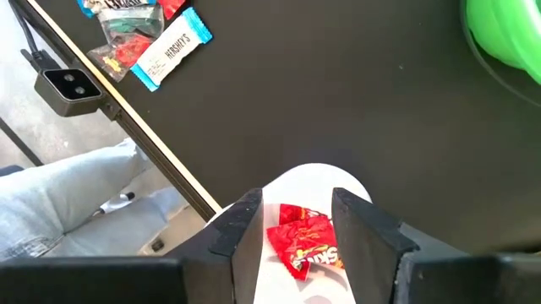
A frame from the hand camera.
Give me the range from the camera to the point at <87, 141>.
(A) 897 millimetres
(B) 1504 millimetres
(B)
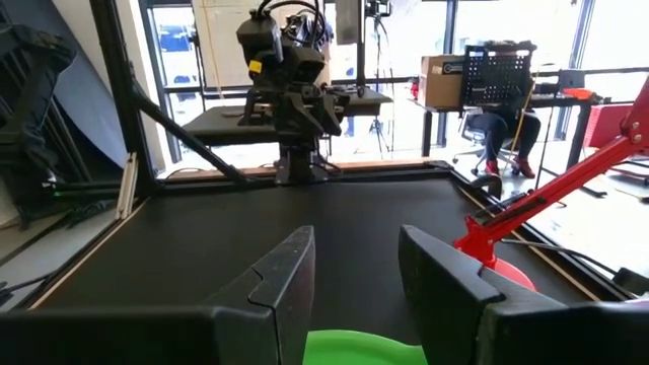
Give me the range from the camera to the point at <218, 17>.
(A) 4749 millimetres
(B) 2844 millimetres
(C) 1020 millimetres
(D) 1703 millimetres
(B)
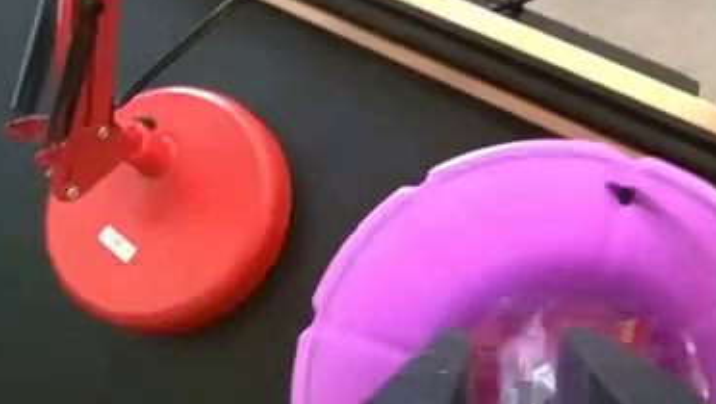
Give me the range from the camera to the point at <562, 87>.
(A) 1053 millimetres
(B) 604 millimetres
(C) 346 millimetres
(C)
